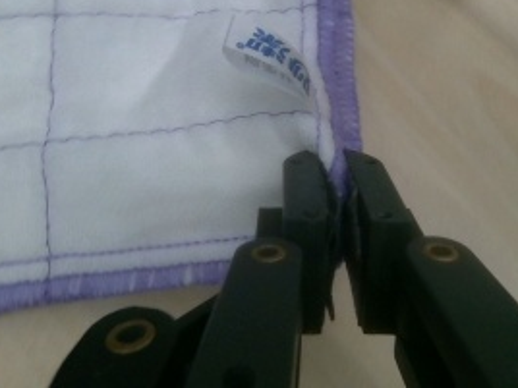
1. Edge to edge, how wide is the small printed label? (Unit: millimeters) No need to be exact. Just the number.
11
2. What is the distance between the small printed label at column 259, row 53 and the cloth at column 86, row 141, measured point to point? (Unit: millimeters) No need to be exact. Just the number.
55
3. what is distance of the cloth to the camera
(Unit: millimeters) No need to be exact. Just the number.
116
